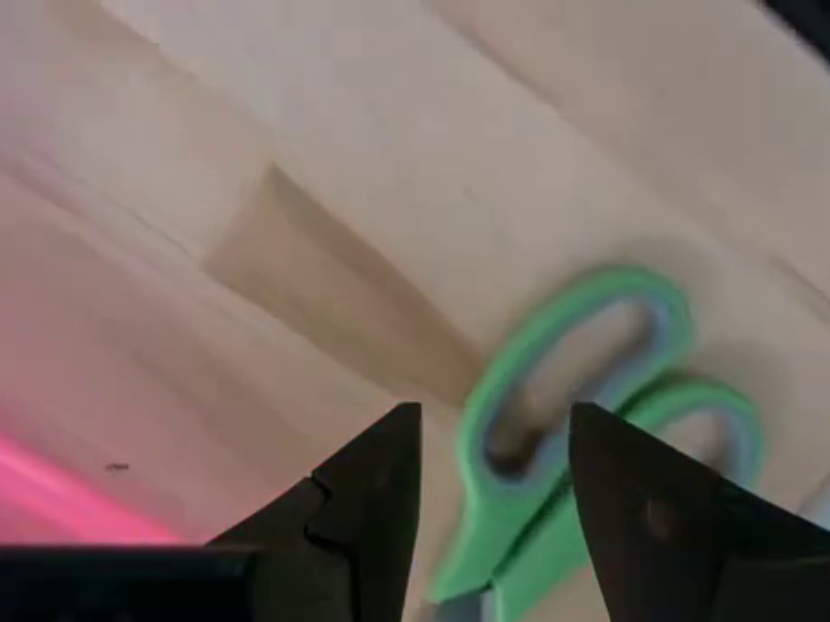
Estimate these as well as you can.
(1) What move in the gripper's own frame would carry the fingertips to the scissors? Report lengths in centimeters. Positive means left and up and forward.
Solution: (-0.9, -6.5, 4.3)
